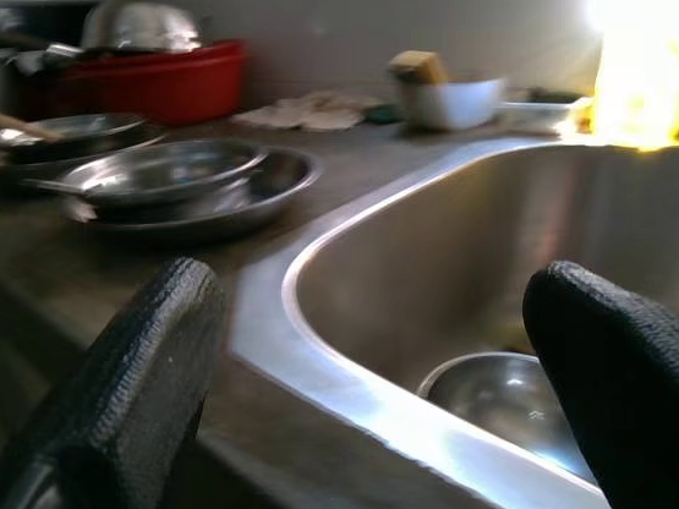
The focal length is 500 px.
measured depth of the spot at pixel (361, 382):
20 centimeters
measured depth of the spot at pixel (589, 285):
8 centimeters
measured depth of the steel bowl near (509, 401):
41 centimeters
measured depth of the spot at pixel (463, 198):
48 centimeters
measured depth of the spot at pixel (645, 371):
7 centimeters
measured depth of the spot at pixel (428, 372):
46 centimeters
